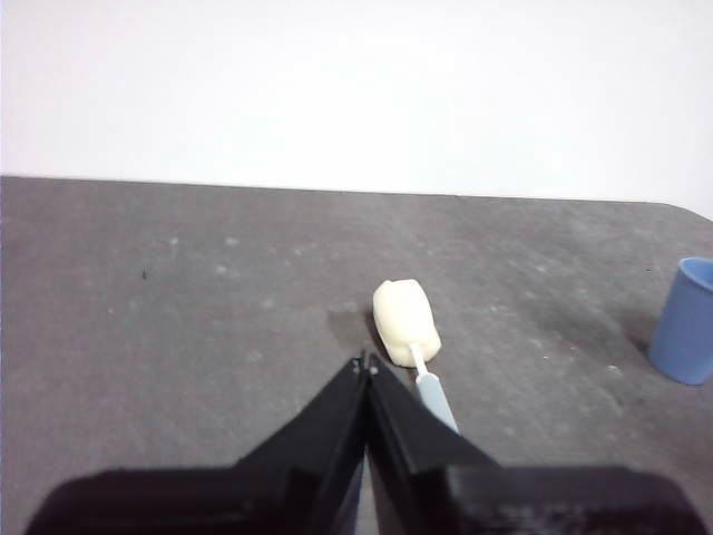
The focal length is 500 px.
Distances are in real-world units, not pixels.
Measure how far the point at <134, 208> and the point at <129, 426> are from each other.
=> 375 millimeters
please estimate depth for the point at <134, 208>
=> 647 millimeters
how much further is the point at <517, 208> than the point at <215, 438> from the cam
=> 551 millimeters
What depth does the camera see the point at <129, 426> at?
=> 348 millimeters
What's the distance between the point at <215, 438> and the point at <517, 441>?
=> 229 millimeters
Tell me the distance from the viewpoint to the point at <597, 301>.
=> 642 millimeters
